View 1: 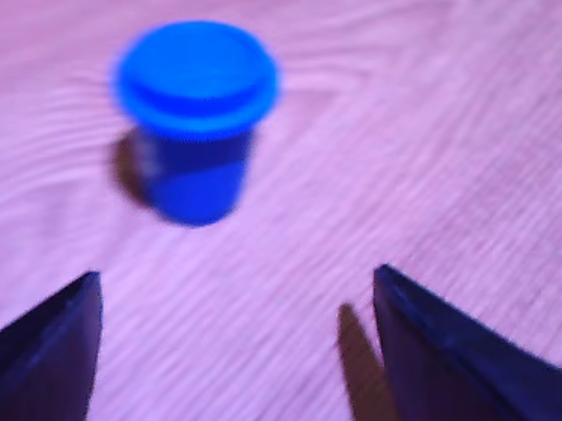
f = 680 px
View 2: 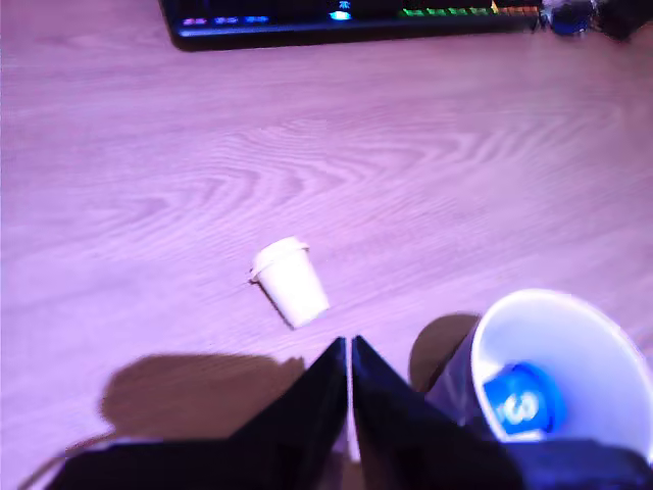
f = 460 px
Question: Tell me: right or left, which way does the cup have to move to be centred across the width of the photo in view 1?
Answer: right

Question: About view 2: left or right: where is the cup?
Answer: right

